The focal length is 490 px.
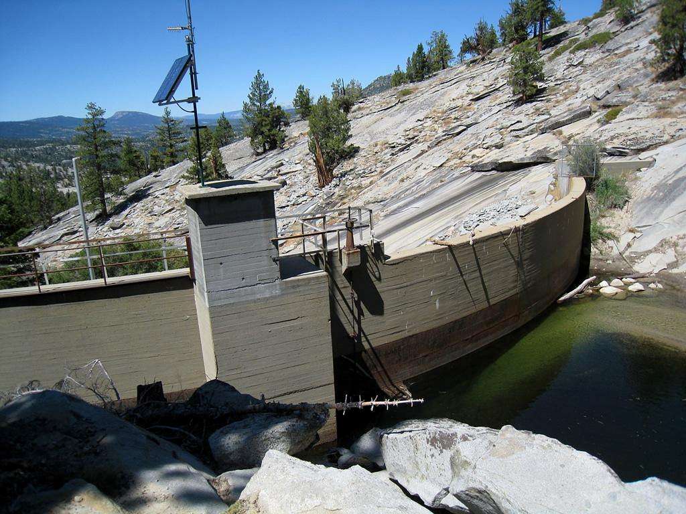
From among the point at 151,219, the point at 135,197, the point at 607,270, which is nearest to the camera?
the point at 607,270

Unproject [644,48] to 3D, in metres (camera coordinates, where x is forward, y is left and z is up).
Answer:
(35.75, -21.99, 15.24)

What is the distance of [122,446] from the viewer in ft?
15.1

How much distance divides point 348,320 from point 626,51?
35562 millimetres

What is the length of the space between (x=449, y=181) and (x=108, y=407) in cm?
2335

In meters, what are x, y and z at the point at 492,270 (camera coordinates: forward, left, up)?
(16.53, -5.06, -0.44)

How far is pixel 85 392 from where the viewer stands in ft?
39.3

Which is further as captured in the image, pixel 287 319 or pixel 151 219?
pixel 151 219

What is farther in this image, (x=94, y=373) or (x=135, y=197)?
(x=135, y=197)

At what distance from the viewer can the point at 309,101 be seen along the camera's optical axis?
200 feet

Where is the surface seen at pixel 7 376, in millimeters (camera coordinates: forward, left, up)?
(11672, 8009, -2851)

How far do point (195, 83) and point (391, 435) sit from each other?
26.3 ft

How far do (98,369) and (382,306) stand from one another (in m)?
7.60

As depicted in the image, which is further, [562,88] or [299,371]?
[562,88]

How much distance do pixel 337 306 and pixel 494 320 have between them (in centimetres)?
664

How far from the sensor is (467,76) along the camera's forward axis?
50719 millimetres

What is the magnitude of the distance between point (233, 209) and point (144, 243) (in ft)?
37.7

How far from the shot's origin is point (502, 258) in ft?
54.9

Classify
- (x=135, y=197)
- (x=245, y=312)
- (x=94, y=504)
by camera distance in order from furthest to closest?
(x=135, y=197) > (x=245, y=312) > (x=94, y=504)

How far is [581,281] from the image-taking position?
2247 centimetres

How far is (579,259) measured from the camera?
2309cm

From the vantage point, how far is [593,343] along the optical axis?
16484 millimetres

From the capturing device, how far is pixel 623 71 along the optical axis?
33.6 meters
